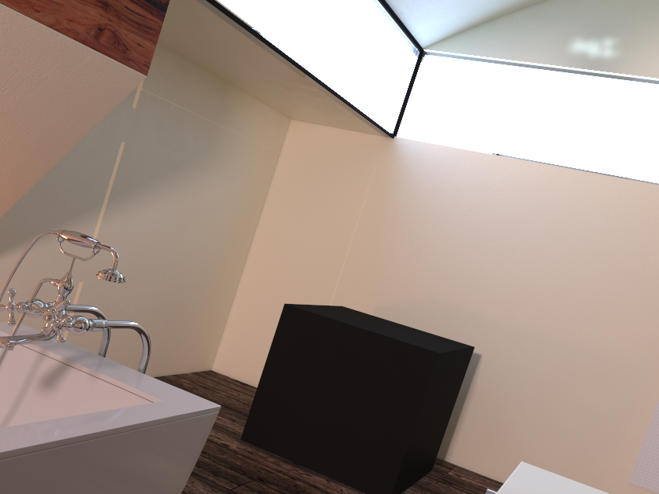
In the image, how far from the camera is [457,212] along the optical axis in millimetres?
4480

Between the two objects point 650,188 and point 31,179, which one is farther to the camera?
point 650,188

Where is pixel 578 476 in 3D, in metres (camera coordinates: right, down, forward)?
(1.45, 1.34, 4.06)

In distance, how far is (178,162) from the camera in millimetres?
4064

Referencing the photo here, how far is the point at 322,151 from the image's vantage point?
4.92m

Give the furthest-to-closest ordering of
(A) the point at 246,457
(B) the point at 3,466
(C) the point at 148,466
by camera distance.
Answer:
(A) the point at 246,457, (C) the point at 148,466, (B) the point at 3,466

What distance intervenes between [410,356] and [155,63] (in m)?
2.01

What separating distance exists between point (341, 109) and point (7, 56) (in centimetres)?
235

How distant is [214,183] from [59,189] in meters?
1.26

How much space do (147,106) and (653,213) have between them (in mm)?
2882

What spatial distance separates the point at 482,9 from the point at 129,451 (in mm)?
3737

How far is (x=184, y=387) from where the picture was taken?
4.42m

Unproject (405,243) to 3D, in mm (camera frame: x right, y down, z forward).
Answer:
(499, -24, 4594)

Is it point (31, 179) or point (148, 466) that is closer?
point (148, 466)

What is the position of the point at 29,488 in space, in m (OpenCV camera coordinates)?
(-0.57, 0.46, 1.29)

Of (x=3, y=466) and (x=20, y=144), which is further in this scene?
(x=20, y=144)

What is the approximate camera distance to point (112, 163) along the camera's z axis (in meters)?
3.59

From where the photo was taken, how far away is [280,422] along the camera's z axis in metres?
3.61

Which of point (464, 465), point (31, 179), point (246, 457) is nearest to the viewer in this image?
point (31, 179)

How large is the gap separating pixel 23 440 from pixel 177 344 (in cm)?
336

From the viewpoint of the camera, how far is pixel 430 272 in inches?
177

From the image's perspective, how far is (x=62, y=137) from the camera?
253 cm

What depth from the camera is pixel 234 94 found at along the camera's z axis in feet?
14.3
